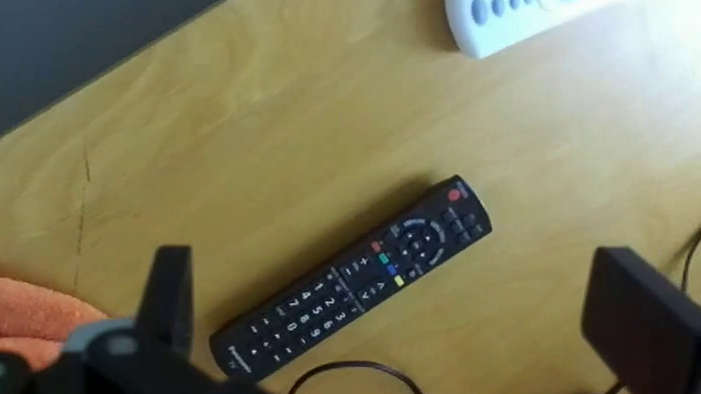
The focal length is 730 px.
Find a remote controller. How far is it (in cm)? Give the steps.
Position in the image: (352, 280)
Opposite edges: (221, 368), (479, 198)
Apparent span = sqrt((479 - 221)^2 + (368 - 198)^2) = 309 px
Actual span ≈ 21.1 cm
Distance from the camera = focal length * actual span / apparent span = 730 * 21.1 / 309 = 49.8 cm
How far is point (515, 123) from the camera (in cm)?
49.7
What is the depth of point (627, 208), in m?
0.529
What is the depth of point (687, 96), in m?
0.504
